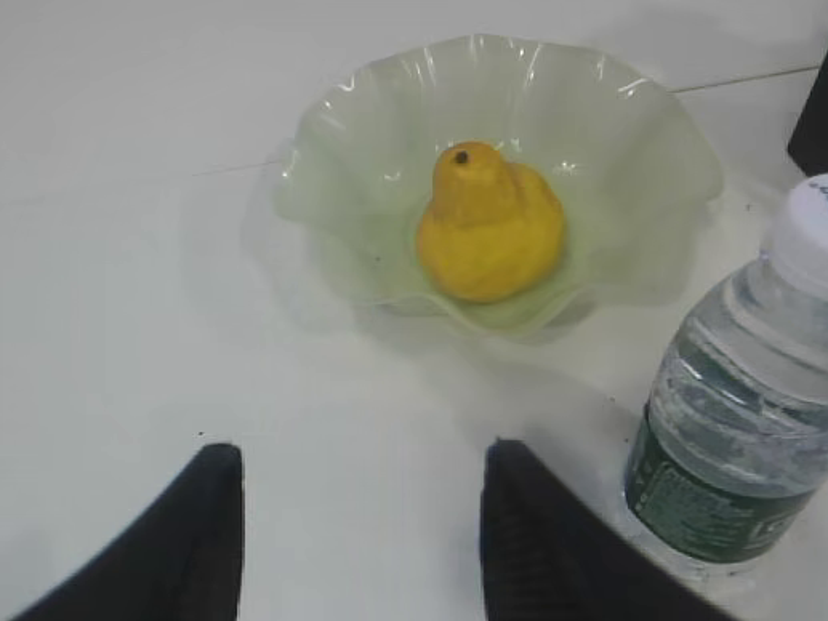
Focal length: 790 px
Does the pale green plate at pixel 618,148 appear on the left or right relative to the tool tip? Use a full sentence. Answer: The pale green plate at pixel 618,148 lies to the gripper's right.
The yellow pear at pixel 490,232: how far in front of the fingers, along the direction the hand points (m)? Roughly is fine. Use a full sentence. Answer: Measured along the approach axis, the fingertips are short of the yellow pear at pixel 490,232 by 0.25 metres.
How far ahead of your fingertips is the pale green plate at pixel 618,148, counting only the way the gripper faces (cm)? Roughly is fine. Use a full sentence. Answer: Along where the gripper points, the separation between its tips and the pale green plate at pixel 618,148 is 34 centimetres.
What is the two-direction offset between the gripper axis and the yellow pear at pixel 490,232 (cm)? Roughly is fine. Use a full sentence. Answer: It's 6 centimetres right and 3 centimetres down in the gripper's frame.
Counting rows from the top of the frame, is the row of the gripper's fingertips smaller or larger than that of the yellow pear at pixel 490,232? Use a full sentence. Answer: The row number is larger for the gripper's fingertips.
